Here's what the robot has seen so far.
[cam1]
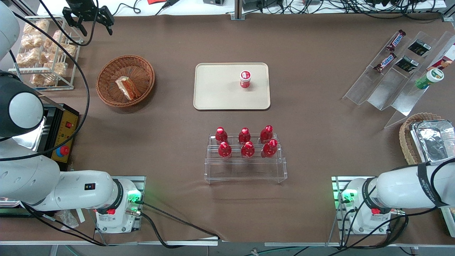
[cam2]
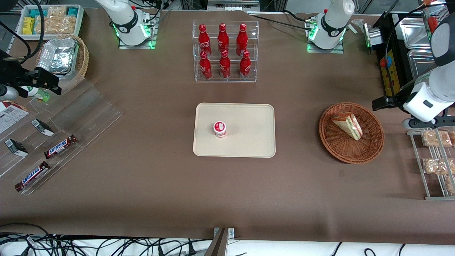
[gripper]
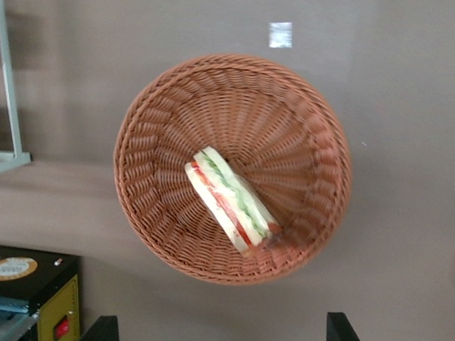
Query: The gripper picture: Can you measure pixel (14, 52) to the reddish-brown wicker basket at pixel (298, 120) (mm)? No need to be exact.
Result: 390 mm.
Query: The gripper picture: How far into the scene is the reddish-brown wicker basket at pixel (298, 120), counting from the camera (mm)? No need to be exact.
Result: 454 mm.
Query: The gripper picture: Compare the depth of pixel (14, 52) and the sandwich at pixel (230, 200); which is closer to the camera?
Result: The sandwich at pixel (230, 200).
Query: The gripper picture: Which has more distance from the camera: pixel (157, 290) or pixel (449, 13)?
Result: Pixel (157, 290).
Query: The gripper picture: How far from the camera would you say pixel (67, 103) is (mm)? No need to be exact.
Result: 501 mm.
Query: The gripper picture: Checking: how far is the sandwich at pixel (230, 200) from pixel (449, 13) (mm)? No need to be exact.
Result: 345 mm.
